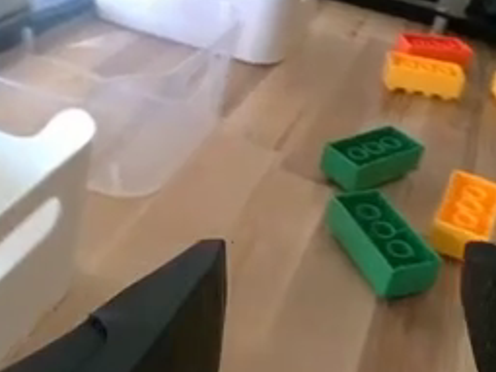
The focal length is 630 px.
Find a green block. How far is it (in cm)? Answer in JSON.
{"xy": [395, 258], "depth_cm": 32.1}
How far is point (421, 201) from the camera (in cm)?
40.6
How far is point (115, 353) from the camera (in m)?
0.066
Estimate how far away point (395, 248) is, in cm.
33.1
